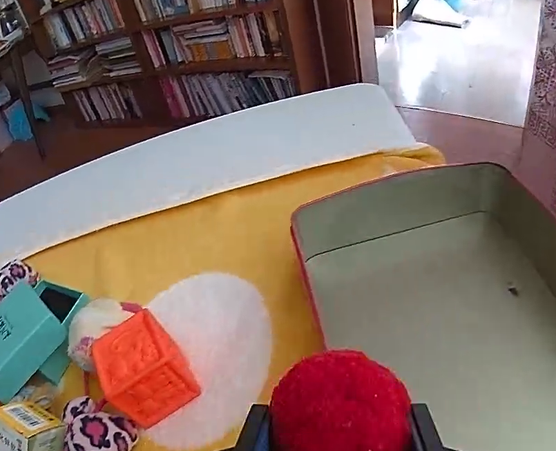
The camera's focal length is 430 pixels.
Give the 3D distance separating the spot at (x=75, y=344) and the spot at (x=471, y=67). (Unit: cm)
approx. 233.1 cm
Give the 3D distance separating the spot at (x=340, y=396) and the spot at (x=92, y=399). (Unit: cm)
approx. 24.4 cm
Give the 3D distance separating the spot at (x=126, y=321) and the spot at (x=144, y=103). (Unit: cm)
approx. 206.5 cm
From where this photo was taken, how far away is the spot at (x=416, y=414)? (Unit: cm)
approx. 9.6 cm
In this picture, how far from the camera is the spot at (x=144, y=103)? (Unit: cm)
approx. 211.9 cm
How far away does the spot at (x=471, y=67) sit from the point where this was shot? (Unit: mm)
approx. 2051 mm
